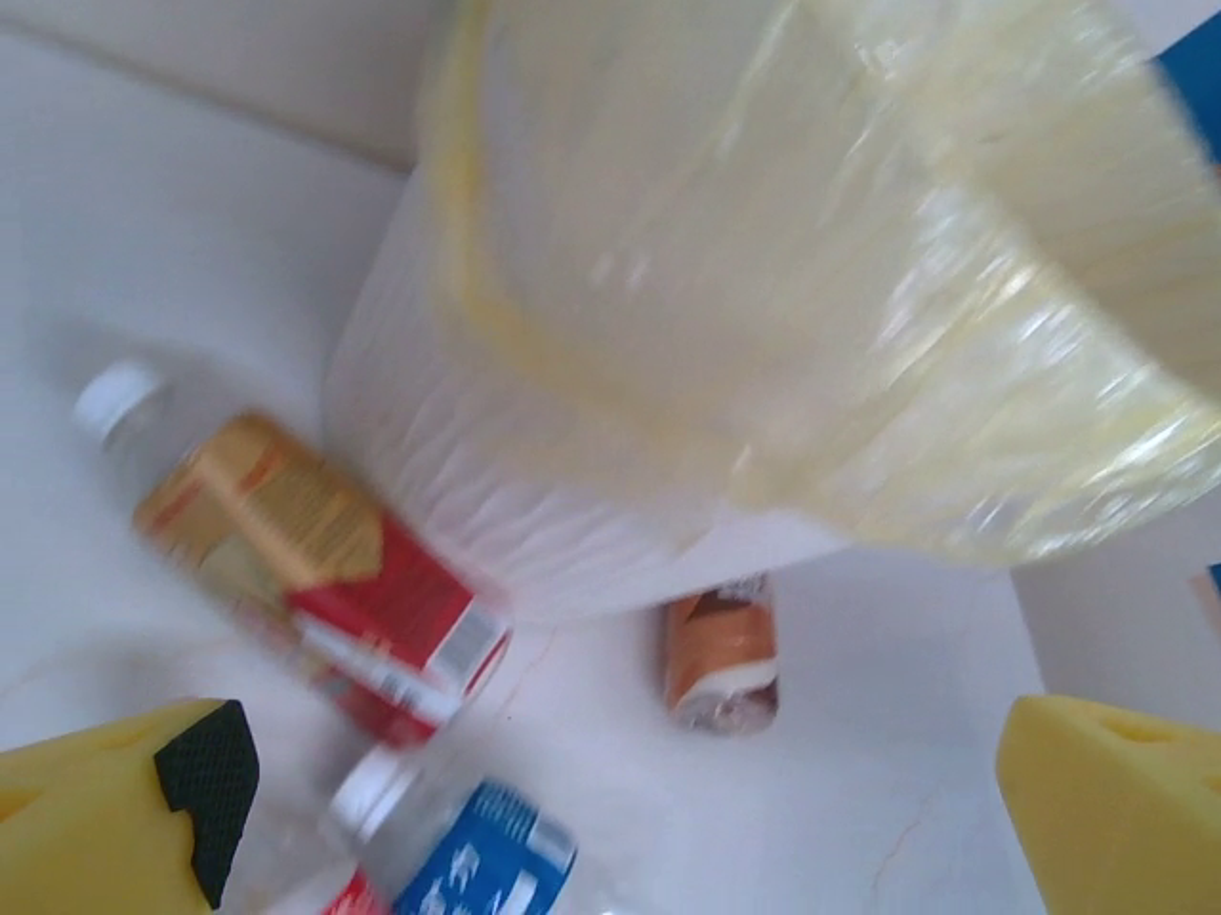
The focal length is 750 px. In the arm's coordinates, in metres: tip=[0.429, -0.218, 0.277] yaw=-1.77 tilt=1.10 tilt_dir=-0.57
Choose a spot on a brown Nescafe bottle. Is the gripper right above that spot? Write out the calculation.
Brown Nescafe bottle: at (722, 691)
Where the gripper would land: (220, 842)
Offset right in the picture ≈ 0.199 m
Offset up in the picture ≈ 0.070 m
Picture right, in the arm's axes = (cos(yaw), sin(yaw)) = (cos(-1.77), sin(-1.77)) = (-0.198, -0.980)
Picture up, in the arm's axes = (-sin(yaw), cos(yaw)) = (0.980, -0.198)
Move = offset right * picture right + offset up * picture up = 0.199 * (-0.198, -0.980) + 0.070 * (0.980, -0.198) = (0.029, -0.209) m
New position = tip + move = (0.429, -0.218) + (0.029, -0.209) = (0.458, -0.427) m
Length of the move = sqrt(0.029^2 + (-0.209)^2) = 0.211 m
Lined up (within 0.02 m)? 0.211 >= 0.02, so no
